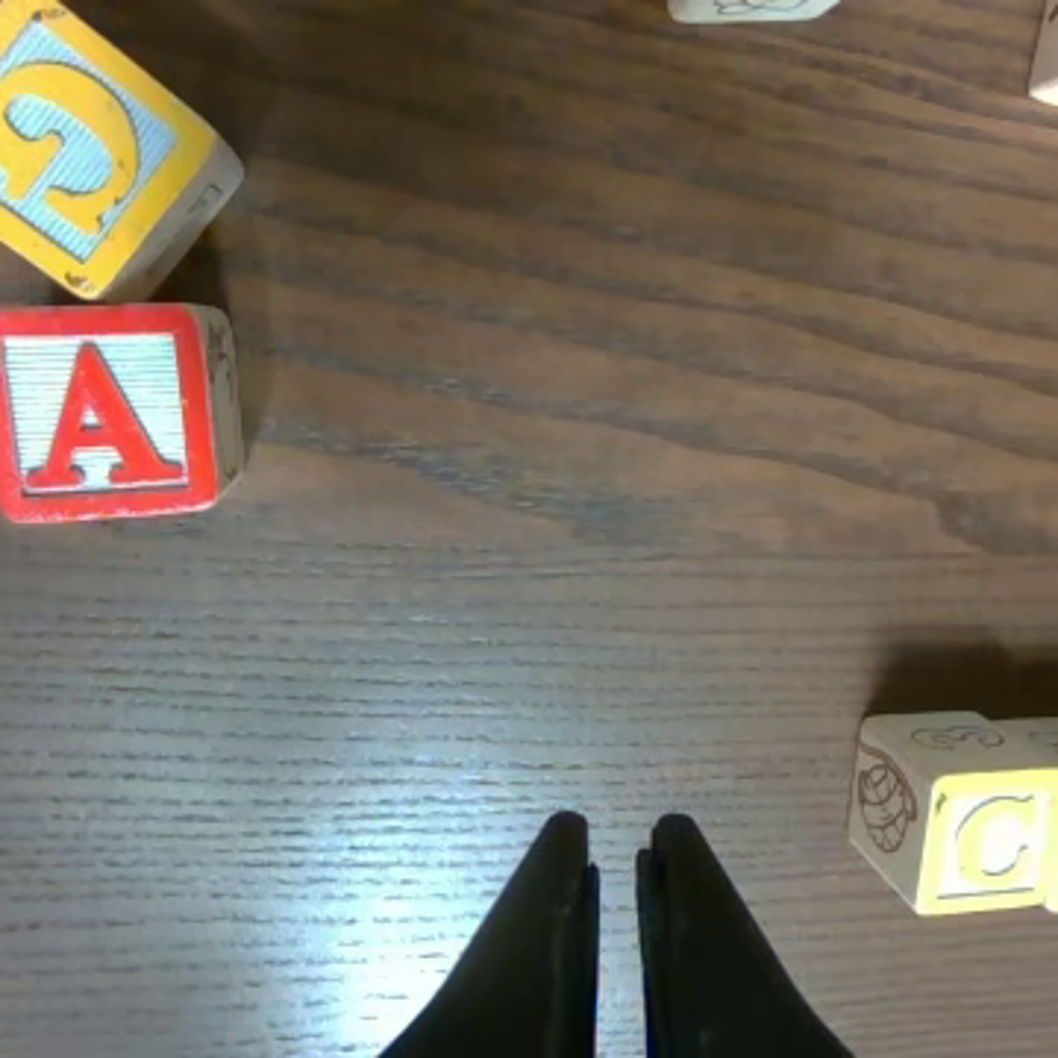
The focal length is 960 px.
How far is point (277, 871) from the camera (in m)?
0.186
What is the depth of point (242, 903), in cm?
18.6
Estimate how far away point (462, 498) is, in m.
0.180
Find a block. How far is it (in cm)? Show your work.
Position in the image: (54, 142)
Opposite edges: (5, 242), (140, 68)
Size in pixels = sqrt((140 - 5)^2 + (242 - 68)^2) = 220 px
True size: about 3.0 cm
Distance = focal length * true size / size in pixels = 960 * 3.0 / 220 = 13.1 cm
